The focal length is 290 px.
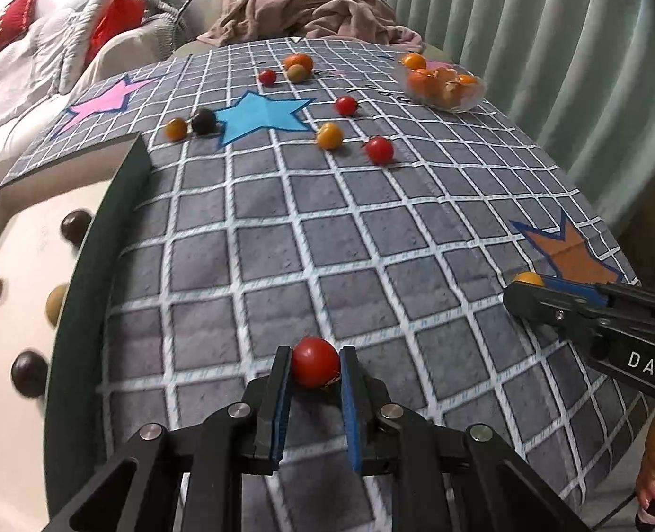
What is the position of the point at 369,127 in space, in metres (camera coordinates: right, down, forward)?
(0.042, -0.135, 0.258)

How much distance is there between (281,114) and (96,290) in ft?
0.758

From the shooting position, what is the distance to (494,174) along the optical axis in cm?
23.9

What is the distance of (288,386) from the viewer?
0.316 feet

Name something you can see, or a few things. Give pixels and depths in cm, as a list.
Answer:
- checked cloth (361, 250): 16.8 cm
- box (91, 259): 11.9 cm
- red tomato (315, 362): 10.9 cm

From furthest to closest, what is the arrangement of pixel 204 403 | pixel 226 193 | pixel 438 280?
pixel 226 193, pixel 438 280, pixel 204 403

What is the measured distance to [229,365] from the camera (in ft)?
0.403

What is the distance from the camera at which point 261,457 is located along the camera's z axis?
6.3 cm

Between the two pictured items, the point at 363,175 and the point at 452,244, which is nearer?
the point at 452,244

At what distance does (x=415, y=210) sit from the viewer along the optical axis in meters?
0.192

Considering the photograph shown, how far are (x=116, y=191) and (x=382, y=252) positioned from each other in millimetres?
174

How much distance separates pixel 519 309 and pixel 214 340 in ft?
0.526

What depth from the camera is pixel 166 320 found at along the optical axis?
0.131m

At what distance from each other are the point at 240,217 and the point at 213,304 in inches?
2.38

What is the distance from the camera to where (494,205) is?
0.690 feet

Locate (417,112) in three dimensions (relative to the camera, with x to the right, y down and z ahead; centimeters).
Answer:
(10.6, -18.1, 29.8)

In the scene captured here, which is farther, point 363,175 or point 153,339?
point 363,175

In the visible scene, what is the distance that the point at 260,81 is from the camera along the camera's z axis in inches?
12.14
